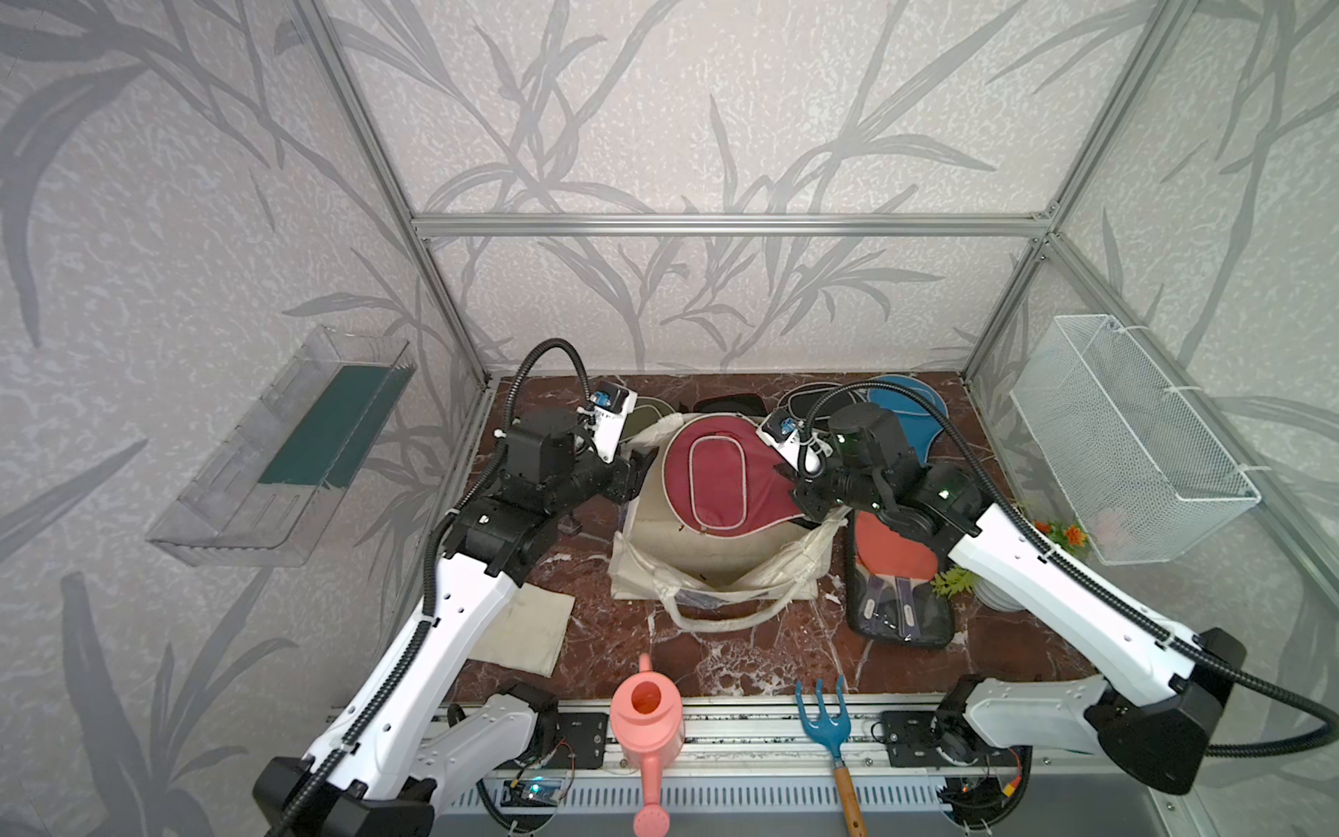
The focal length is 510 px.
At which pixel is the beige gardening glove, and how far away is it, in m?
(537, 619), 0.866 m
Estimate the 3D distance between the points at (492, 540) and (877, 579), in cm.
66.5
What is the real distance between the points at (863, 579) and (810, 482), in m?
0.375
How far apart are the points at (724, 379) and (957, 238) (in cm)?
56.7
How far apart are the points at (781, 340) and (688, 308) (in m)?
0.238
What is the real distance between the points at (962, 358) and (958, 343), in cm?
4.9
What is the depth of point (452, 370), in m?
1.159
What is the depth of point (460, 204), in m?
0.946
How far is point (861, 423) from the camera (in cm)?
52.8
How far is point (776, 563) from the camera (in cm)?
70.2
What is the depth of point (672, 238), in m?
1.013
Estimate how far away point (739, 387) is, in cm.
121.8
